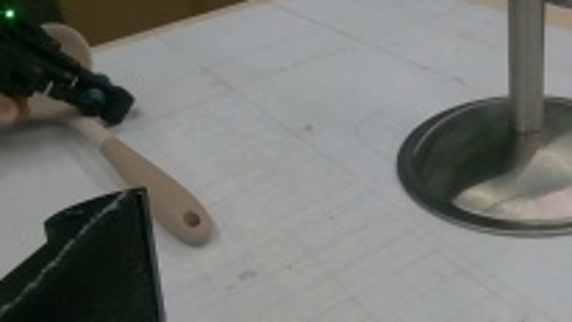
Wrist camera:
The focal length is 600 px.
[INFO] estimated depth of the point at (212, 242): 12.5 in
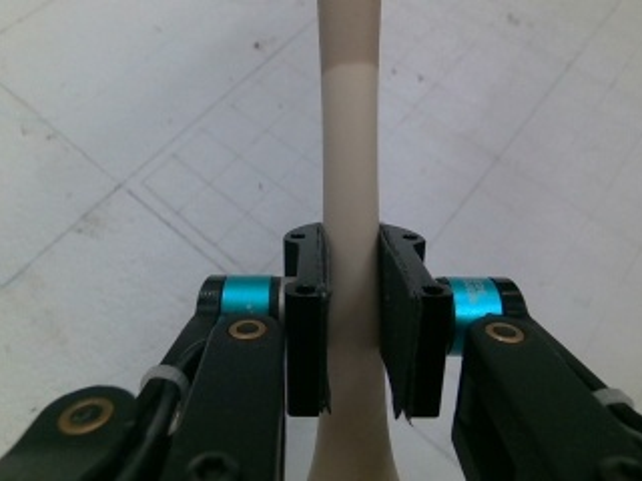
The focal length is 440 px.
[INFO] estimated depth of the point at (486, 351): 2.5 in
